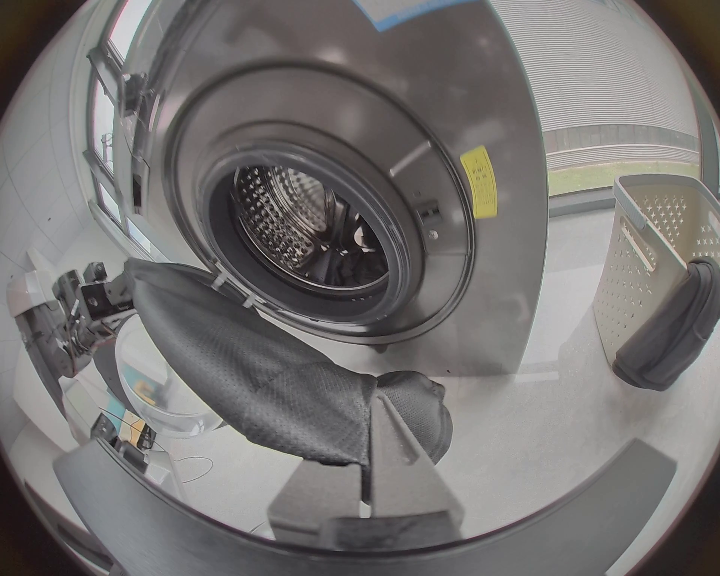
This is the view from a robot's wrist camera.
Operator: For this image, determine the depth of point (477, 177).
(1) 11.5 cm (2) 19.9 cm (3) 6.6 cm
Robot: (1)
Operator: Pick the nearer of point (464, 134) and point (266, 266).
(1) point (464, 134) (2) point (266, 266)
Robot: (1)
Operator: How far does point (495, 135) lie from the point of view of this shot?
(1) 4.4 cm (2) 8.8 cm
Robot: (2)
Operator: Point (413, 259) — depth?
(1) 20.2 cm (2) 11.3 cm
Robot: (1)
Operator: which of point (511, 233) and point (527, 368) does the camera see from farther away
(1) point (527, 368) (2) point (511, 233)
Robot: (1)
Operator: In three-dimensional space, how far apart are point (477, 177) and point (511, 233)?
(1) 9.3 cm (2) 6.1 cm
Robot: (2)
